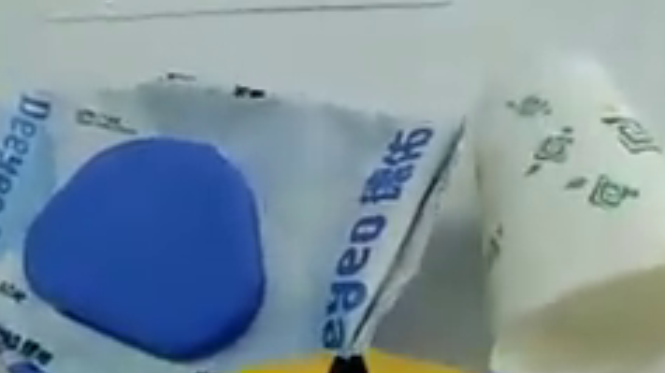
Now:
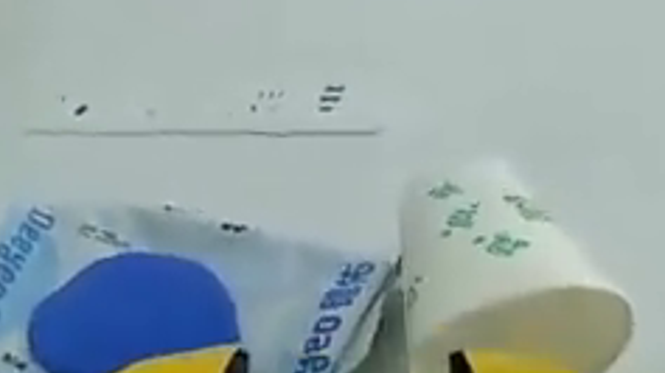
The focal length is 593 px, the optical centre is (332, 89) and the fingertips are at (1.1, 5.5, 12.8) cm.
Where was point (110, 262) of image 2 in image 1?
[113, 154]
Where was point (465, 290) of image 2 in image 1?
[561, 254]
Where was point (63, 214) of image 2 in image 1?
[58, 99]
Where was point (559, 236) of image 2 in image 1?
[663, 175]
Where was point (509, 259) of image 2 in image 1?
[614, 213]
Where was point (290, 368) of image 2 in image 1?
[321, 299]
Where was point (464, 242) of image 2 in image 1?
[557, 185]
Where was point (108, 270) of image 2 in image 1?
[110, 165]
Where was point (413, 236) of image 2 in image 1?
[493, 170]
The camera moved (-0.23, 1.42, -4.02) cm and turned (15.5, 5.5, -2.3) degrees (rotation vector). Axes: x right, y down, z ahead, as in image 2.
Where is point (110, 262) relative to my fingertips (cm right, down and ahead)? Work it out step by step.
In image 1: (113, 154)
Lens distortion: too large to triangulate
Depth ≈ 27.6 cm
Right of the camera ≈ -11.2 cm
Down from the camera ≈ 8.8 cm
From the fingertips = (right, down, depth) − fingertips = (-11.2, 8.8, 27.6) − (1.1, 5.5, 12.8) = (-12.3, 3.3, 14.8) cm
Between the fingers? no
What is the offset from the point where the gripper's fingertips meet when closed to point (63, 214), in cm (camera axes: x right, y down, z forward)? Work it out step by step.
In image 1: (58, 99)
Lens distortion: too large to triangulate
Depth ≈ 31.6 cm
Right of the camera ≈ -15.8 cm
Down from the camera ≈ 7.3 cm
From the fingertips = (right, down, depth) − fingertips = (-15.8, 7.3, 31.6) − (1.1, 5.5, 12.8) = (-16.9, 1.8, 18.8) cm
Between the fingers? no
